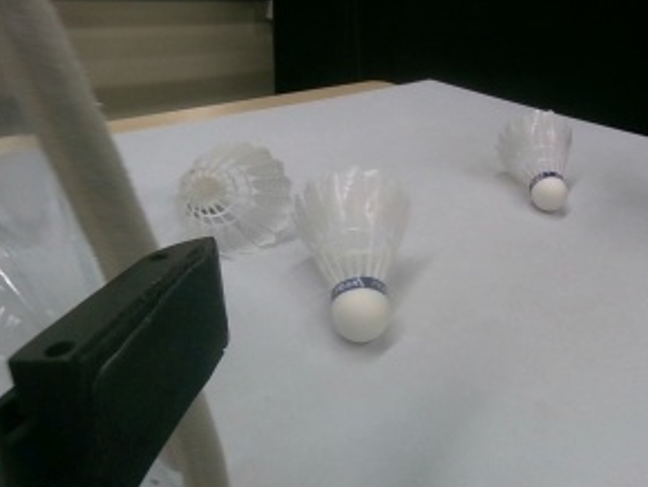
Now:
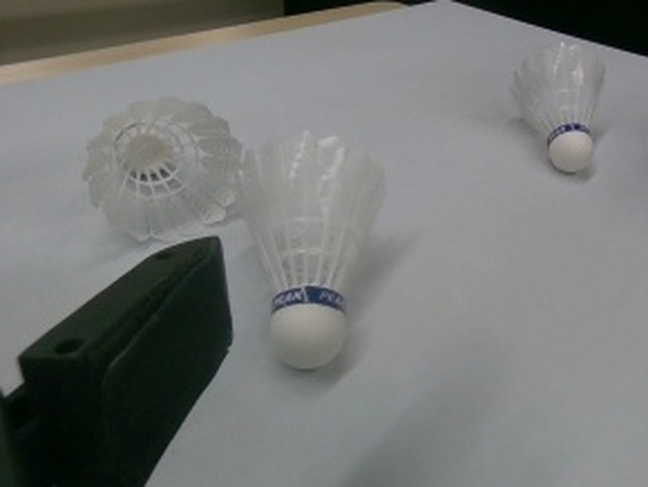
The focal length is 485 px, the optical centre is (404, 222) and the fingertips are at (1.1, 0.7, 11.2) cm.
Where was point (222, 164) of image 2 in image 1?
[272, 199]
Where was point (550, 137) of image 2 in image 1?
[532, 183]
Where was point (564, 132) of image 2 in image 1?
[542, 179]
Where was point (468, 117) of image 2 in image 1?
[460, 170]
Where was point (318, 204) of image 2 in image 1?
[366, 218]
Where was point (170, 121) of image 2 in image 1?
[232, 164]
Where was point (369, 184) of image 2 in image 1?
[401, 207]
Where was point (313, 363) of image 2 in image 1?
[366, 336]
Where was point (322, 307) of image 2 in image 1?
[373, 291]
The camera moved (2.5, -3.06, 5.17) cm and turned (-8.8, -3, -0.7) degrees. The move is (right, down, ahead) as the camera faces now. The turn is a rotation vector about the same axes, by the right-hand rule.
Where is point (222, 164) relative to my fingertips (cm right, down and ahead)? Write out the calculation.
In image 1: (272, 199)
Lens distortion: small
Without the rotation = (272, 199) rotated by (8.8, 3, 0.7) degrees = (297, 122)
Shift in x = 297 - 222 = 75 px
Pixels from centre = 297 - 404 = -107 px
Depth = (focal length * move right - pixels from centre * move ahead) / shift = (485 * 2.5 - (-107) * 5.17) / 75 = (1212.5 - (-553.19)) / 75 = 1765.69 / 75 = 23.5 cm
Right of the camera = (x - centre x) * depth / focal length = (222 - 404) * 23.5 / 485 = -8.8 cm
Down from the camera = (y - centre y) * depth / focal length = (164 - 222) * 23.5 / 485 = -2.8 cm
From the fingertips = (right, down, depth) - fingertips = (-8.8, -2.8, 23.5) - (1.1, 0.7, 11.2) = (-9.9, -3.5, 12.3) cm
Would closing now pinch that exact spot? no
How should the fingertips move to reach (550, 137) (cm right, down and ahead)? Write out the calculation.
In image 1: (532, 183)
Lens distortion: small
Without the rotation = (532, 183) rotated by (8.8, 3, 0.7) degrees = (564, 107)
Shift in y = 107 - 137 = -30 px
Pixels from centre = 107 - 222 = -115 px
Depth = (focal length * move down - pixels from centre * move ahead) / shift = (485 * (-3.06) - (-115) * 5.17) / (-30) = (-1484.1 - (-594.55)) / (-30) = -889.55 / (-30) = 29.7 cm
Right of the camera = (x - centre x) * depth / focal length = (550 - 404) * 29.7 / 485 = 8.9 cm
Down from the camera = (y - centre y) * depth / focal length = (137 - 222) * 29.7 / 485 = -5.2 cm
From the fingertips = (right, down, depth) - fingertips = (8.9, -5.2, 29.7) - (1.1, 0.7, 11.2) = (7.8, -5.9, 18.5) cm
Would closing now pinch that exact spot? no
